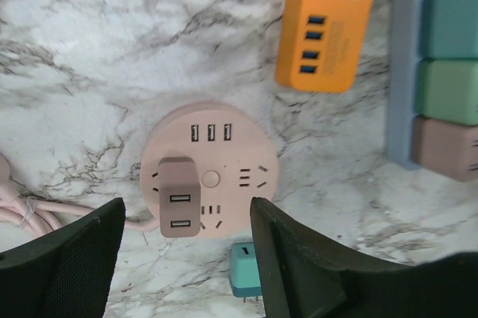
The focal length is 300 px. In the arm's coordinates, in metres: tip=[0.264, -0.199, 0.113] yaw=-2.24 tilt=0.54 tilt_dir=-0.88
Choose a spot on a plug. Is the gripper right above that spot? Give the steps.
Plug: pixel (449, 144)
Where the gripper would land: (182, 177)
Gap right in the image ~ 0.185 m
Gap up in the image ~ 0.014 m
Image right, in the arm's axes = (cos(yaw), sin(yaw)) = (cos(-2.24), sin(-2.24)) = (-0.620, -0.784)
Image up, in the arm's axes = (-sin(yaw), cos(yaw)) = (0.784, -0.620)
Move = gap right * image right + gap up * image up = 0.185 * (-0.620, -0.784) + 0.014 * (0.784, -0.620) = (-0.104, -0.154) m
New position = tip + move = (0.264, -0.199) + (-0.104, -0.154) = (0.160, -0.353) m
Distance to move = sqrt((-0.104)**2 + (-0.154)**2) = 0.186 m
Lined up (within 0.02 m)? 0.186 >= 0.02, so no
